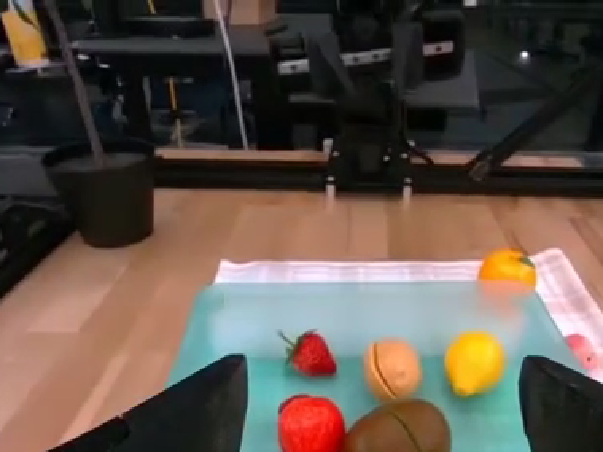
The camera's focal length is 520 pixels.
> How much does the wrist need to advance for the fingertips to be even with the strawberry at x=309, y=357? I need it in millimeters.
I'd say 255 mm.
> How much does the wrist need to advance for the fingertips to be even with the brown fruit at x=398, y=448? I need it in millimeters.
I'd say 150 mm.
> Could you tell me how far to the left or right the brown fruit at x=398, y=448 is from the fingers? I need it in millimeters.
Maybe 24 mm right.
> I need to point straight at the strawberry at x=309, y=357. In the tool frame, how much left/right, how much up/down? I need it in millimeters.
It's 32 mm left and 125 mm down in the gripper's frame.
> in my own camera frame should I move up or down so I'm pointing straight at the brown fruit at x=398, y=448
The answer is down.
